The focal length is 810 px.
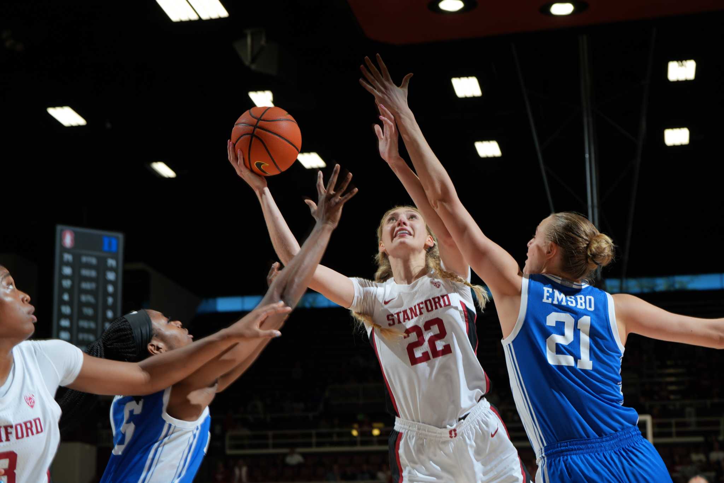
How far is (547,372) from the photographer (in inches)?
123

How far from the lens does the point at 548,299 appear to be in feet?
10.4

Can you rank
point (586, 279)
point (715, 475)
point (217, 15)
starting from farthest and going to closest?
point (715, 475), point (217, 15), point (586, 279)

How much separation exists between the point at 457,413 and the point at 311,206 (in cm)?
138

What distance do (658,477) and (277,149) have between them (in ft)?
8.59

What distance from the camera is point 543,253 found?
11.0 feet

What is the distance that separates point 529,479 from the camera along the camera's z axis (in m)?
4.18

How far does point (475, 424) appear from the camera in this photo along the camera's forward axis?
13.5ft

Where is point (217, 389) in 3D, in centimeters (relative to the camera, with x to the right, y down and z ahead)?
(-62, 64, 348)

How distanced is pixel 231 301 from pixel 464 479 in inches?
933

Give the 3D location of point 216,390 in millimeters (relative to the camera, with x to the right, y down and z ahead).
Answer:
(-610, 624, 3393)

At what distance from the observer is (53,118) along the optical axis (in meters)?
12.3

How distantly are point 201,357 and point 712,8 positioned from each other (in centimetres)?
627

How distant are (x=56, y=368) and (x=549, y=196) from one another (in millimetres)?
11498

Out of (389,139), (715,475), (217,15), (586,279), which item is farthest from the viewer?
(715,475)

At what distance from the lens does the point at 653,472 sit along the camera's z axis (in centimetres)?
299

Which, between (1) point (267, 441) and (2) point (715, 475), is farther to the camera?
(1) point (267, 441)

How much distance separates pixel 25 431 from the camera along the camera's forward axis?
2.61 m

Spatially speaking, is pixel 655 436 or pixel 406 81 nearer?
pixel 406 81

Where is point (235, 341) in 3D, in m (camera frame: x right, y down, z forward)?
(-0.43, 0.34, 2.77)

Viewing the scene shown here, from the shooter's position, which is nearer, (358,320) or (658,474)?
(658,474)

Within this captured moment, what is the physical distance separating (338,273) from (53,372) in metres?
1.92

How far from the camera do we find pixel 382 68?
13.0 feet
